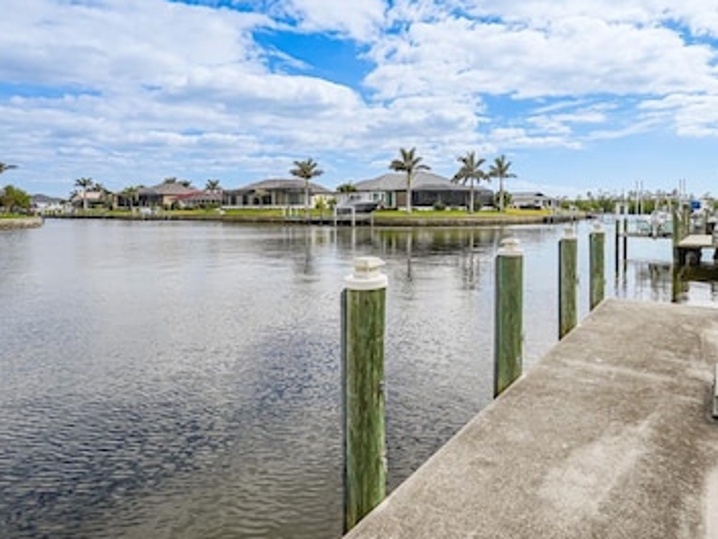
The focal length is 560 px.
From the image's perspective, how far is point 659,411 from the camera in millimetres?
4851

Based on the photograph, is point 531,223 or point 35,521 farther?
point 531,223

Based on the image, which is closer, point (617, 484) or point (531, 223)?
point (617, 484)

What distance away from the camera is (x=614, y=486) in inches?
146

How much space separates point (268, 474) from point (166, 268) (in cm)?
1749

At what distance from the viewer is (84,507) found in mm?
5439

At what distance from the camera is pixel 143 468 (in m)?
6.07

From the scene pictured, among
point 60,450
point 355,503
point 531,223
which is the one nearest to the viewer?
point 355,503

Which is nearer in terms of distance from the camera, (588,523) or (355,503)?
(588,523)

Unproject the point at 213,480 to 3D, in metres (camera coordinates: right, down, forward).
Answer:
(-1.38, 2.02, 5.78)

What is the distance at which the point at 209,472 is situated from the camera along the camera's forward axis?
594cm

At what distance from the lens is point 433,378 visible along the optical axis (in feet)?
27.5

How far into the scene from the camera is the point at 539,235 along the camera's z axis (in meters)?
42.5

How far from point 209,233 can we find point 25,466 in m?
40.1

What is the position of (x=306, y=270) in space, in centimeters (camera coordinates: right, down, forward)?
(-184, -3, 2124)

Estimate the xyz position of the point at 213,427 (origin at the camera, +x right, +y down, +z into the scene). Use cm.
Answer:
(-168, 183, 697)

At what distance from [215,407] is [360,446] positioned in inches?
157

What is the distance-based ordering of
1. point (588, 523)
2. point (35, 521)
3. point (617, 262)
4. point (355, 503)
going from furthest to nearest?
point (617, 262), point (35, 521), point (355, 503), point (588, 523)

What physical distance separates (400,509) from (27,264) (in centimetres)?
2456

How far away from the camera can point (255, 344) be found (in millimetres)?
10582

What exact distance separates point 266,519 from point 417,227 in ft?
153

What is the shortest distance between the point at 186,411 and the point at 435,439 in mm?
3199

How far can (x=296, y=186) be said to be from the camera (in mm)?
77622
